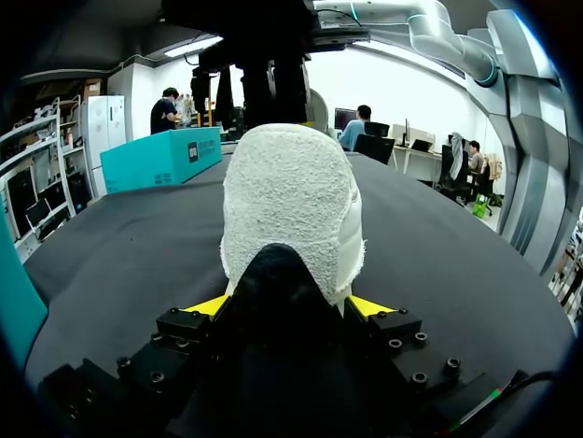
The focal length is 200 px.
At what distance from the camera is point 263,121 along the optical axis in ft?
0.403

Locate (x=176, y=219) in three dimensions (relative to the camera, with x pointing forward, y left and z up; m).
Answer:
(0.256, 0.169, 0.001)

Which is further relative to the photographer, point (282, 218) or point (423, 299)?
point (423, 299)

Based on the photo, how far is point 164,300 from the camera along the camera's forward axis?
0.124 m

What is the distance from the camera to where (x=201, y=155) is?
0.538 m

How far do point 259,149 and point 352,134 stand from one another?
7.933ft

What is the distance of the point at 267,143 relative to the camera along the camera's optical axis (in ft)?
0.254

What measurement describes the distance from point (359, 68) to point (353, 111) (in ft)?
2.812

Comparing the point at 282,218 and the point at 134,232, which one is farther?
the point at 134,232

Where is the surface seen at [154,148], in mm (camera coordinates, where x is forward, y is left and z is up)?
(365, 326, 171)

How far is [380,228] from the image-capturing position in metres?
0.236

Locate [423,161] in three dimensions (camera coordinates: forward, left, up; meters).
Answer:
(3.007, -2.479, 1.105)

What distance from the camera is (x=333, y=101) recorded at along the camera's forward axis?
8.882 feet

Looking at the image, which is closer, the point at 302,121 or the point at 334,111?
the point at 302,121

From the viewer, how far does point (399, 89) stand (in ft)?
8.293

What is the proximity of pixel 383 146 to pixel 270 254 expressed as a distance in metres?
2.238

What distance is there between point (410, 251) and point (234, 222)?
0.192 m

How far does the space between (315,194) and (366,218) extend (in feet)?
0.682

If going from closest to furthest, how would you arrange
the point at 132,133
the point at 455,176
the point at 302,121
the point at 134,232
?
the point at 302,121 < the point at 134,232 < the point at 455,176 < the point at 132,133

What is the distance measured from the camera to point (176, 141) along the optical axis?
0.391 metres

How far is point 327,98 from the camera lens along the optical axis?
8.813 ft

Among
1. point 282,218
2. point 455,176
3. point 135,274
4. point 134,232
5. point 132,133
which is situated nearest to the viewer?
point 282,218

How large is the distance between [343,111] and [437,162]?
2100mm
